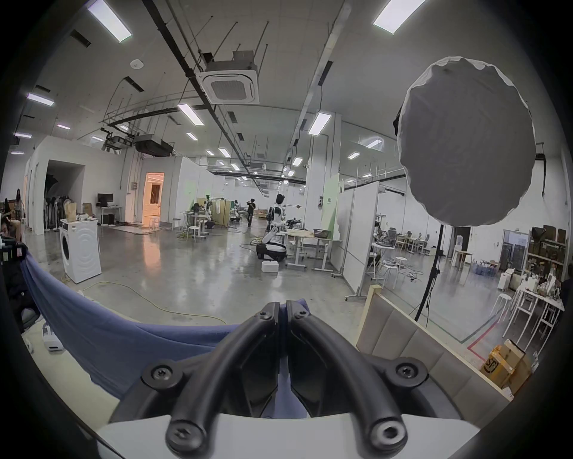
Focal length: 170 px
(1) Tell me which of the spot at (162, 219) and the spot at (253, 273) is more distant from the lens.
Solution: The spot at (162, 219)
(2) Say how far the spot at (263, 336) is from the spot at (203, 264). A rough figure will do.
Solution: 3.5m
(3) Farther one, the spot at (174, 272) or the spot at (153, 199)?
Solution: The spot at (153, 199)
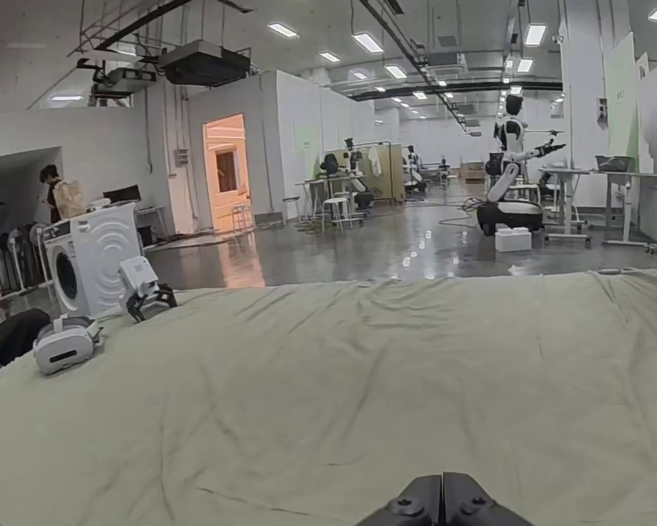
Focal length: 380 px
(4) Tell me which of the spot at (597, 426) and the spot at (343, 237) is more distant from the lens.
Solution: The spot at (343, 237)
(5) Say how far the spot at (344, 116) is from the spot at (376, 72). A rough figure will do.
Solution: 1.1m
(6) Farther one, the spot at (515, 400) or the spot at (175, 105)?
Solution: The spot at (175, 105)
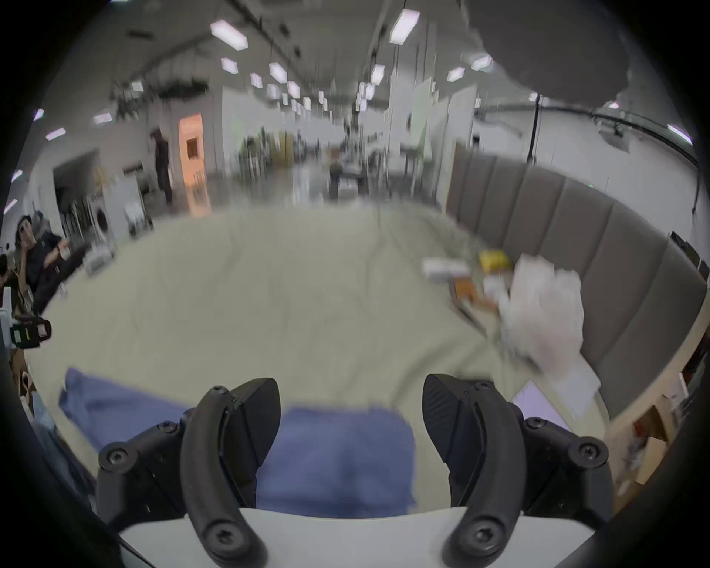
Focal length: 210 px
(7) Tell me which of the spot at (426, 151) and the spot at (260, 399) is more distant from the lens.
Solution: The spot at (426, 151)
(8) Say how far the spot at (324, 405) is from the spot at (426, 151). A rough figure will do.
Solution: 3.9m
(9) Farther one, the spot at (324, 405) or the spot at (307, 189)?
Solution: The spot at (307, 189)
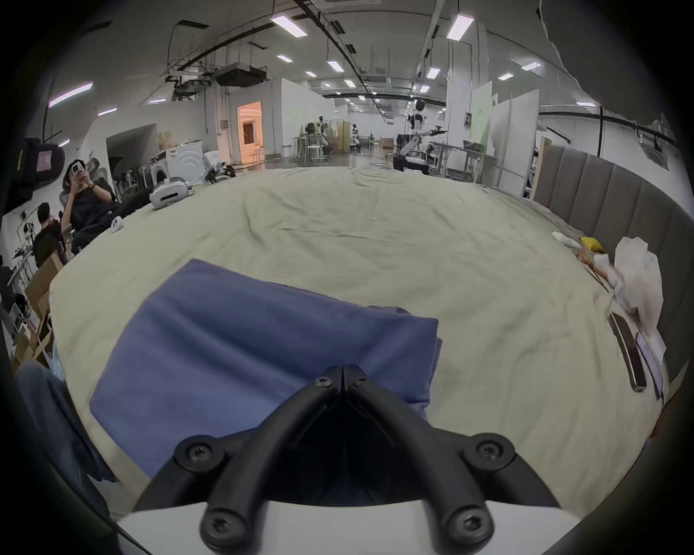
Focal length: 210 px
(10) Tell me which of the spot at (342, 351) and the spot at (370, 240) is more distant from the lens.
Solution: The spot at (370, 240)
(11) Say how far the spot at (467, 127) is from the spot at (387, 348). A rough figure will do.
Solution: 6.2m
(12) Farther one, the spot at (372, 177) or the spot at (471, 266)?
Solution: The spot at (372, 177)
